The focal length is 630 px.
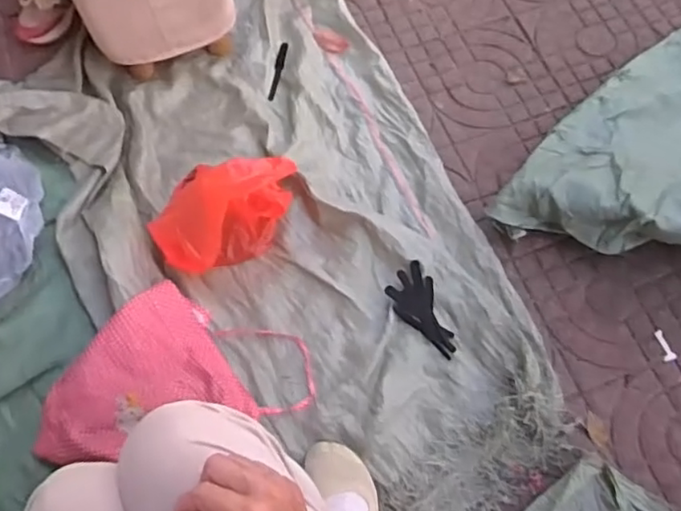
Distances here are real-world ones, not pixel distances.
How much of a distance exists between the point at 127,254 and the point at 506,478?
64.7 cm

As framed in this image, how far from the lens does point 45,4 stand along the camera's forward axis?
1.186 m

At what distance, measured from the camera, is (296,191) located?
41.67 inches

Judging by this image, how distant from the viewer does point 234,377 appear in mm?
943

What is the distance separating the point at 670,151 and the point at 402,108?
0.457 m

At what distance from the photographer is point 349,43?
3.902 ft

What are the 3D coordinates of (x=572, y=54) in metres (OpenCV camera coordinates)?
(0.442, -0.383, 1.164)

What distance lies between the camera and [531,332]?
94.5 centimetres

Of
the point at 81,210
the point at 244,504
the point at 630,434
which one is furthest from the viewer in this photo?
the point at 81,210

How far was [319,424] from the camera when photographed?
91.5cm

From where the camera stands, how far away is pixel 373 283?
3.254ft

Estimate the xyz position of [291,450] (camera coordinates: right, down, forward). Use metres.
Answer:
(-0.070, 0.279, 0.903)

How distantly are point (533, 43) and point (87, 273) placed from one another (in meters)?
0.898

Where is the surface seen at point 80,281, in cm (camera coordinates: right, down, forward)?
(-40.1, 4.0, 99.6)

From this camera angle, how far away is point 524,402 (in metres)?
0.885

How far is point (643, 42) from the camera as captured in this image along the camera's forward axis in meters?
1.169

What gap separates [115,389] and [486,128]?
747 millimetres

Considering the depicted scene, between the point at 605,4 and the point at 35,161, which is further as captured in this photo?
the point at 605,4

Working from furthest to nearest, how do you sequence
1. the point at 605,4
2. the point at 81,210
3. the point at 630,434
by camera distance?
the point at 605,4 → the point at 81,210 → the point at 630,434

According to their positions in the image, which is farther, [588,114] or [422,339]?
[588,114]

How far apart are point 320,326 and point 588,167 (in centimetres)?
48.9

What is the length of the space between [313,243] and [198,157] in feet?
0.875
